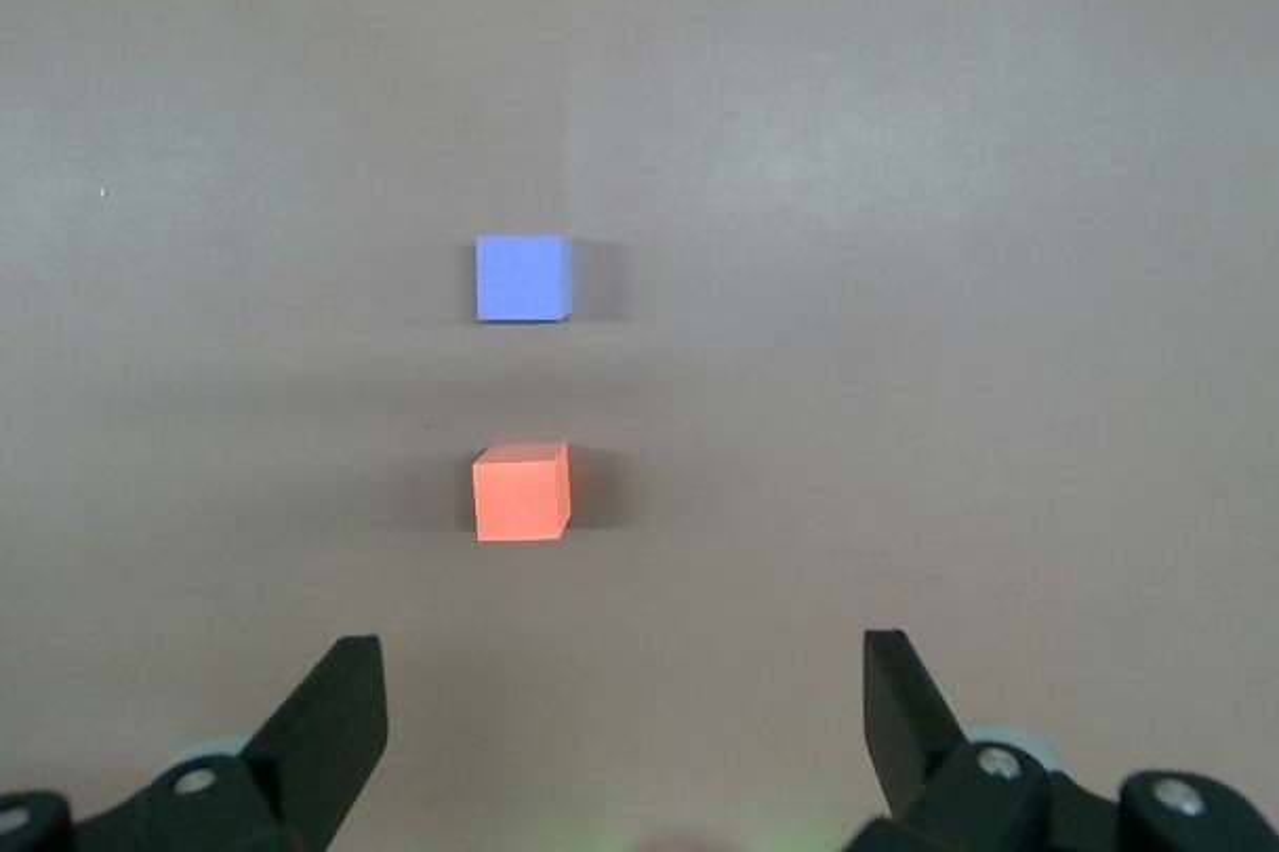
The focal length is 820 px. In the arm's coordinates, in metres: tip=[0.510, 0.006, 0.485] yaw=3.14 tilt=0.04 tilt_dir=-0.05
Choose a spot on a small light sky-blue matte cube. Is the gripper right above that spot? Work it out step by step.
Small light sky-blue matte cube: at (520, 268)
Spot straight below the gripper: (684, 355)
Error right in the image ≈ -0.115 m
Error up in the image ≈ 0.072 m
Image right, in the arm's axes = (cos(yaw), sin(yaw)) = (cos(3.14), sin(3.14)) = (-1.000, 0.002)
Image up, in the arm's axes = (-sin(yaw), cos(yaw)) = (-0.002, -1.000)
Move = error right × image right + error up × image up = -0.115 × (-1.000, 0.002) + 0.072 × (-0.002, -1.000) = (0.115, -0.072) m
Target = tip + move = (0.510, 0.006) + (0.115, -0.072) = (0.625, -0.066) m
Length of the move = √(0.115² + (-0.072)²) = 0.136 m
Lined up (within 0.02 m)? 0.136 ≥ 0.02, so no
